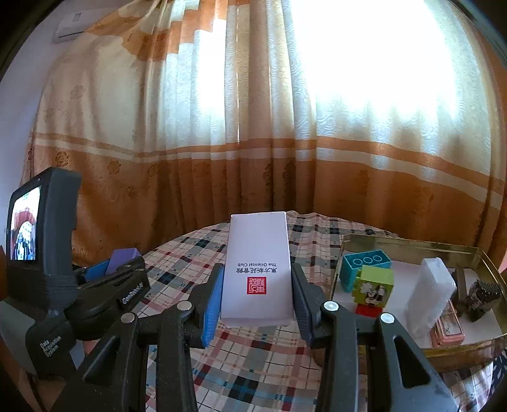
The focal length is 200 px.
the white carton near column 257, row 282 width across ... 3.9cm
distance from camera to the white carton near column 257, row 282 ... 10.6cm
the purple block camera depth ... 18.4cm
